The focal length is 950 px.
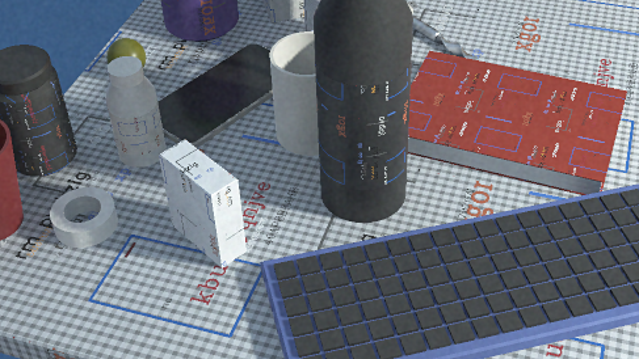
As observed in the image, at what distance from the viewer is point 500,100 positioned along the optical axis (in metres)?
0.898

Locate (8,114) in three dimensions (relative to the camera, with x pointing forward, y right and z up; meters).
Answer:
(0.815, -0.268, 0.056)

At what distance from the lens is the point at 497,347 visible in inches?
27.71

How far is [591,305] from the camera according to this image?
72.6cm

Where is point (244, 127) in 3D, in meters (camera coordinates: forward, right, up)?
(0.913, -0.072, 0.050)

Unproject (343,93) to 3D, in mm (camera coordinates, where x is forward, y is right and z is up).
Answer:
(723, 18, 66)

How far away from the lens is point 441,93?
2.979ft

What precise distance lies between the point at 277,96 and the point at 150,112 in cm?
11.4

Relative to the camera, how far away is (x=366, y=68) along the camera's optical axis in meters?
0.702

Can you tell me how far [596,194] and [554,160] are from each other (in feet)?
0.157

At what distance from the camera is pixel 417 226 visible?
81.2cm

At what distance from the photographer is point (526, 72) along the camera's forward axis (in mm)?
928

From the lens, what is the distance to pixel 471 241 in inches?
30.46

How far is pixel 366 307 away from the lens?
0.728 metres
